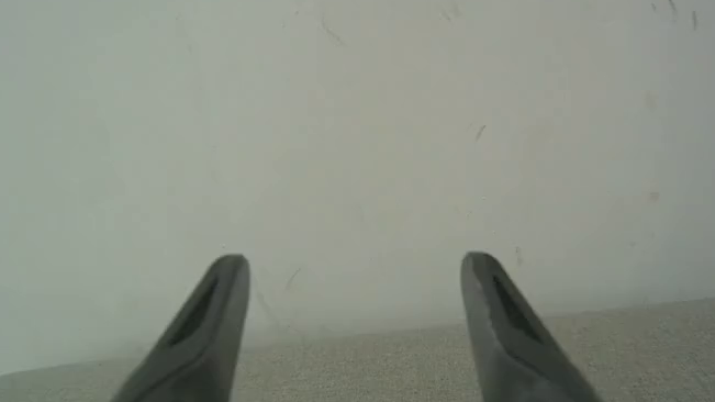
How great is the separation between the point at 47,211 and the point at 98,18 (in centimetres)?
19.2

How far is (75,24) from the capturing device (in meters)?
0.440

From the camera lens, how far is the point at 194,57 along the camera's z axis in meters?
0.447

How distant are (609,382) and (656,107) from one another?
0.260m

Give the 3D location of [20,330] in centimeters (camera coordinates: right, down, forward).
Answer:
(-35.1, 13.4, 56.8)

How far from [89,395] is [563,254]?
16.63 inches

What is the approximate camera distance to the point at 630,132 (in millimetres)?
460

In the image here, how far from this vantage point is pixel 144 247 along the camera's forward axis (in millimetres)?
522

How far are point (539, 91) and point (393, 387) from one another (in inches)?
10.56

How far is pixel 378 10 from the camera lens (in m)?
0.427

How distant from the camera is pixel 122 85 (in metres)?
0.459

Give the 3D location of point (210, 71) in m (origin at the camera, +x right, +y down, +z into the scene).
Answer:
(-0.123, -0.108, 0.452)

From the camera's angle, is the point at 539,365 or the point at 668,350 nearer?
the point at 539,365

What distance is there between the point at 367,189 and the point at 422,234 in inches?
2.72

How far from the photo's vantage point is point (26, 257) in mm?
532

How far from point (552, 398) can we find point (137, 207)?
492 mm

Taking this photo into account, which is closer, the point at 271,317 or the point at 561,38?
the point at 561,38

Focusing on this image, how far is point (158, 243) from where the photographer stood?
1.705 feet

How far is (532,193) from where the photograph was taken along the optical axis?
1.597 ft

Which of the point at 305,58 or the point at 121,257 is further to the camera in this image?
the point at 121,257

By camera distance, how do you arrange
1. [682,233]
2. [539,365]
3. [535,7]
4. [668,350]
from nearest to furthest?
[539,365], [668,350], [535,7], [682,233]

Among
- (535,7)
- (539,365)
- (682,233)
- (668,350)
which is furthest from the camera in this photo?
(682,233)

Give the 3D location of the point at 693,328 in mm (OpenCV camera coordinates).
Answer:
(213, 81, 334)
